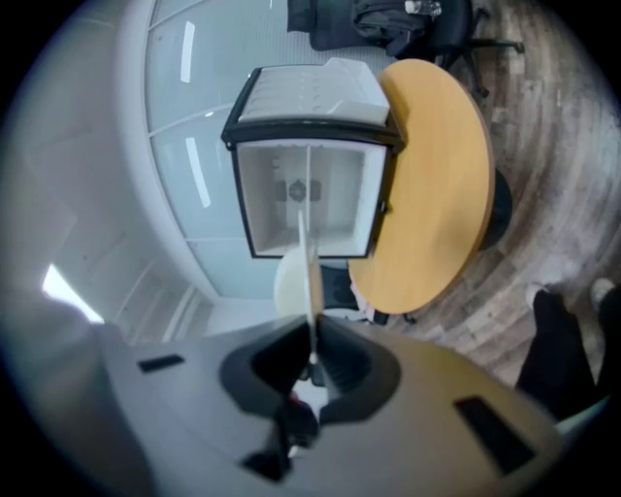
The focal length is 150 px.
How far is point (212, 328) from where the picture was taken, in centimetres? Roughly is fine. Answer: around 171 cm
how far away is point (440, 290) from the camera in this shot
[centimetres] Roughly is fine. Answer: around 22 cm
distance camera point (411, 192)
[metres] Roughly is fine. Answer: around 0.31 m
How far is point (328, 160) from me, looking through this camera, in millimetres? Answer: around 516 mm
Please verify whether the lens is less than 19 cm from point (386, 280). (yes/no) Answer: no
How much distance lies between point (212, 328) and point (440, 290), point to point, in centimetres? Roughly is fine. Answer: around 252 cm
